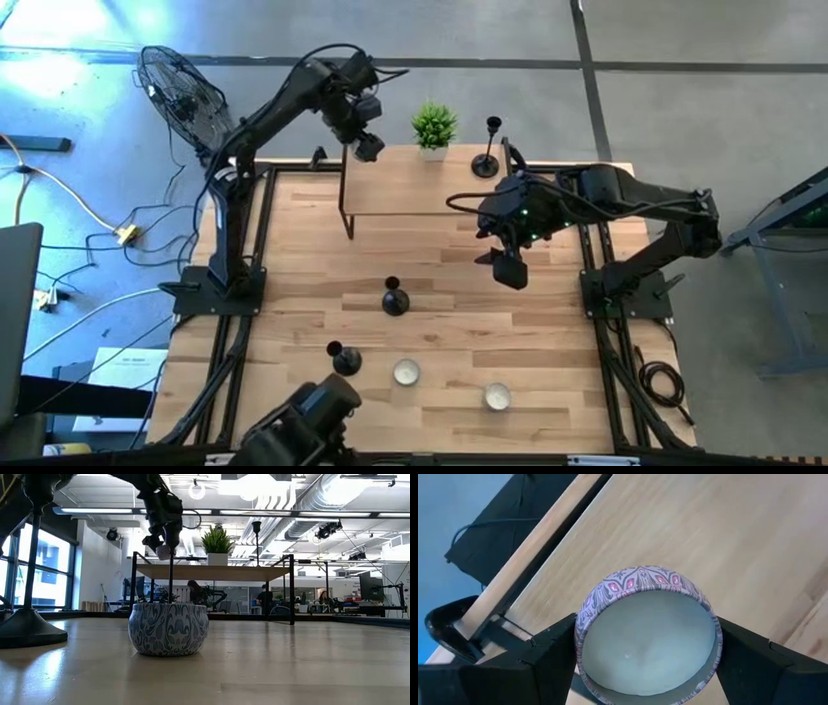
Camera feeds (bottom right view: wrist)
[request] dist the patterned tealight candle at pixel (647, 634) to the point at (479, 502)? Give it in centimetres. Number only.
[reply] 118
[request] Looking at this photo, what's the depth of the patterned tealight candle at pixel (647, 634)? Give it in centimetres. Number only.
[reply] 9
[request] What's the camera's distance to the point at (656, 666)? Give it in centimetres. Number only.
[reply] 9
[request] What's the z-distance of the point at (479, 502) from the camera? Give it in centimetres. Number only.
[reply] 95
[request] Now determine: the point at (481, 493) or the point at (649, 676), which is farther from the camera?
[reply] point at (481, 493)
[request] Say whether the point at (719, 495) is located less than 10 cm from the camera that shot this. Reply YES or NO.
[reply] NO
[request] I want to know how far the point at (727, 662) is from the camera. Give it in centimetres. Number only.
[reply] 8
